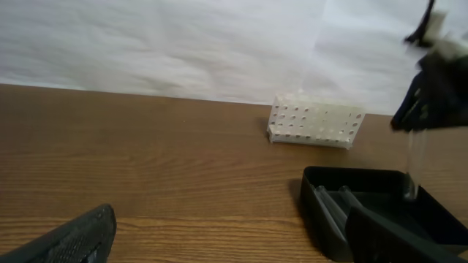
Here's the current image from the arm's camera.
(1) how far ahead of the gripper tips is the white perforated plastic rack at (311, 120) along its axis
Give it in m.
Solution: 0.374 m.
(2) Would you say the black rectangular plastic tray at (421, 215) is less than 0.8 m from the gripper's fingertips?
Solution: Yes.
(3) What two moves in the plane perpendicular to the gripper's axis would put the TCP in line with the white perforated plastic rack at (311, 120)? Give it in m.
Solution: Right 0.155 m / down 0.116 m.
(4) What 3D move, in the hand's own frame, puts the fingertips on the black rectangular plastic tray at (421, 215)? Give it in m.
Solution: Right 0.275 m / down 0.186 m / forward 0.189 m.
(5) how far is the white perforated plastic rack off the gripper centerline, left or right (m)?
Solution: Right 0.155 m.
